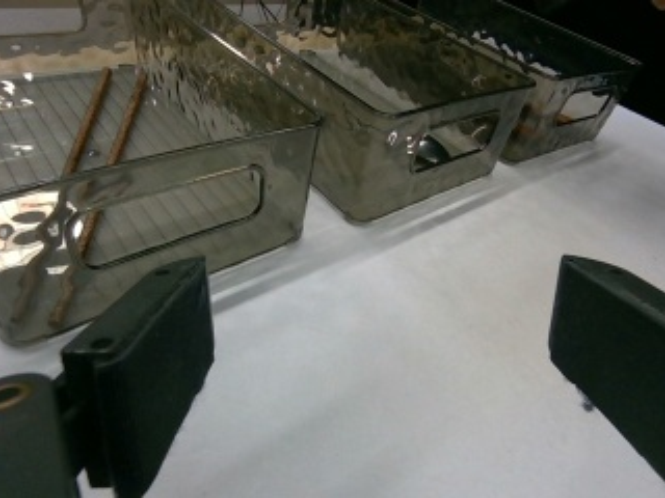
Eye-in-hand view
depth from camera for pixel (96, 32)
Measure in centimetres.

36.2 cm.

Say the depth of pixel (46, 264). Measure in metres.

0.169 m.

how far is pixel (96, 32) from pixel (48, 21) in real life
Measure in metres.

0.032 m.

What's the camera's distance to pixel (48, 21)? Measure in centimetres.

34.1 cm.

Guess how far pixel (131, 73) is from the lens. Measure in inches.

15.0 in.

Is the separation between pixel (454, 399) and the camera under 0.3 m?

Yes.

